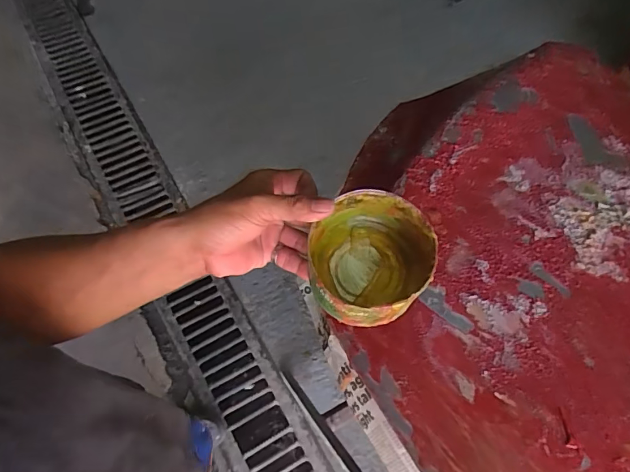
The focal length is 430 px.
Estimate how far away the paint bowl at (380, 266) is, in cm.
36.3
